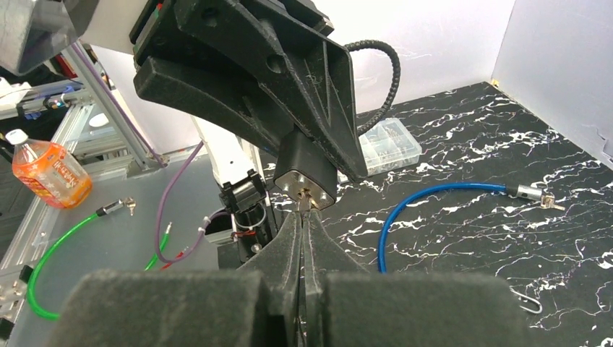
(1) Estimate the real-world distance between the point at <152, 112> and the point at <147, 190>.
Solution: 19.7 cm
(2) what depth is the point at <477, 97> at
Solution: 87.1 cm
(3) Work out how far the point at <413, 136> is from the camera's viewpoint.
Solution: 79.0 cm
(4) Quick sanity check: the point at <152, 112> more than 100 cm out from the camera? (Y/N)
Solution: N
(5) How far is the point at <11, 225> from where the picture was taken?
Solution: 181.6 cm
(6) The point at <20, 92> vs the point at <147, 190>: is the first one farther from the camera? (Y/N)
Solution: Y
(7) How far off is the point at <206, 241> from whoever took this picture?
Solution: 64.4 cm
